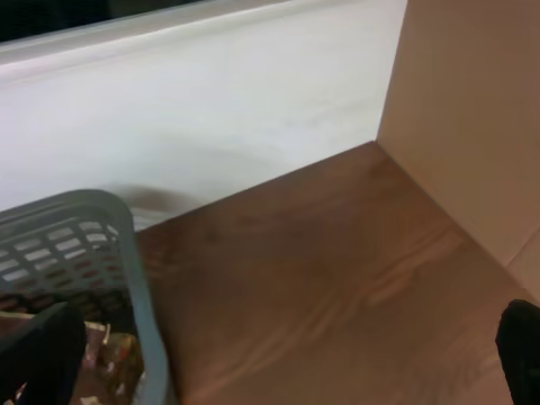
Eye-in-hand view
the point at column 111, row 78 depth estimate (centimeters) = 54.7
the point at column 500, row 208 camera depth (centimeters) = 61.6
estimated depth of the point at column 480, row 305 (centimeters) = 61.5
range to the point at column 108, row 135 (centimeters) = 60.7
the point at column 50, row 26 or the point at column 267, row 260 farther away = point at column 267, row 260
